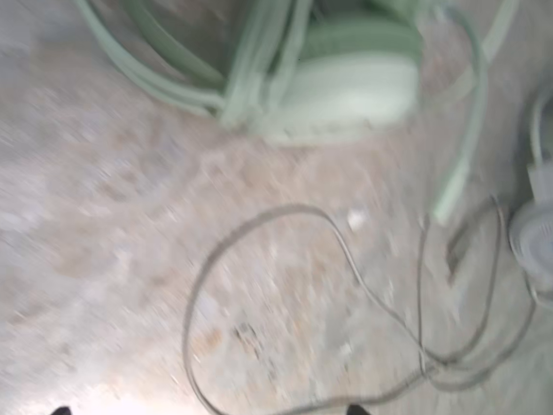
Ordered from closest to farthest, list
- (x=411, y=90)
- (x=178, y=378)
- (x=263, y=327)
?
1. (x=411, y=90)
2. (x=178, y=378)
3. (x=263, y=327)

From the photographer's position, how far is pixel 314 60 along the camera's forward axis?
0.177 m

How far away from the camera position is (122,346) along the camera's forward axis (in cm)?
20.2

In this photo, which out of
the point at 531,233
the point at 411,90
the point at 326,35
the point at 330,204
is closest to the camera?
the point at 326,35

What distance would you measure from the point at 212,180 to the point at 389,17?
0.437ft

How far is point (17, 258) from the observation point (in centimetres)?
16.7

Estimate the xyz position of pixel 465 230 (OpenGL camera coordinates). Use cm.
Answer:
(19.6, -2.5, -40.1)

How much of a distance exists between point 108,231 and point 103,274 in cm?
2.7

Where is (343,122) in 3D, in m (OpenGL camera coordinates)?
(0.035, 0.043, -0.199)

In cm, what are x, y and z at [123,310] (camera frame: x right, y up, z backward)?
(-10.4, -6.6, -20.3)

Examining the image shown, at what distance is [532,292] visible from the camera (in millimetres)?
481

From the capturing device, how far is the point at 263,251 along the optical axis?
10.34 inches

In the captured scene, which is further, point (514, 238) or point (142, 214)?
point (514, 238)

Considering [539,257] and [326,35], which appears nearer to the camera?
[326,35]

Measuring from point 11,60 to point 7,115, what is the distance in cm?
2.9

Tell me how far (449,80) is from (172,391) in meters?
0.372

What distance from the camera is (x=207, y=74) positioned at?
187 millimetres

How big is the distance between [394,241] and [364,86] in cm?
19.5

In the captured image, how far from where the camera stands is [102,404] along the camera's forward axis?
0.642 ft

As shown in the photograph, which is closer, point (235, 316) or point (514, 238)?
point (235, 316)

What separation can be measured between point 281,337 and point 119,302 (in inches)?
5.45

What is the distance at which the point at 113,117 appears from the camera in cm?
19.7

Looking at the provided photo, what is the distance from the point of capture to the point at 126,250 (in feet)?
0.668
